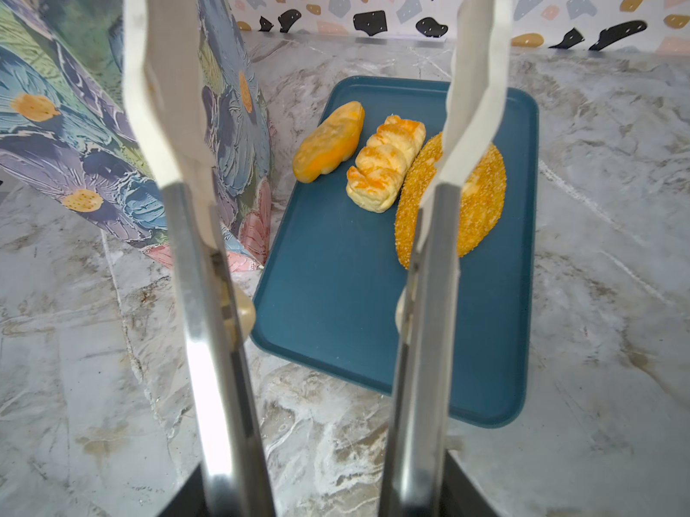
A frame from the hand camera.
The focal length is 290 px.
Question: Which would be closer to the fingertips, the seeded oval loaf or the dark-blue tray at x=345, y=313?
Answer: The dark-blue tray.

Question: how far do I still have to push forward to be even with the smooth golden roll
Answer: 0.299m.

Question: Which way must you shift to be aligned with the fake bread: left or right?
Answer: Right.

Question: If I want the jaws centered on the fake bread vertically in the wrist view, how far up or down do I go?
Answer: Up by 0.030m.

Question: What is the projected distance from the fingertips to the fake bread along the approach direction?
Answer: 0.262m.

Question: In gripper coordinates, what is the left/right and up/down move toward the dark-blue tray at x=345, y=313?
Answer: Right by 0.022m and down by 0.101m.

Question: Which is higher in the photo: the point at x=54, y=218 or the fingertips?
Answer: The point at x=54, y=218.

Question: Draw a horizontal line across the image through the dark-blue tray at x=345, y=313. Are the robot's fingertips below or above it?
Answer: Below.

